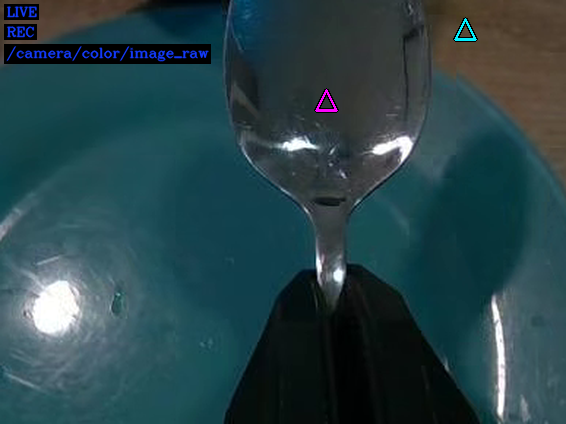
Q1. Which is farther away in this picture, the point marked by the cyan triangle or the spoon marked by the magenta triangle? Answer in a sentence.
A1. Out of the point marked by the cyan triangle and the spoon marked by the magenta triangle, the one further from the camera is the point marked by the cyan triangle.

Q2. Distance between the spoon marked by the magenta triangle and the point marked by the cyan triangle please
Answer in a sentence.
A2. Between the spoon marked by the magenta triangle and the point marked by the cyan triangle, the distance is 3.7in.

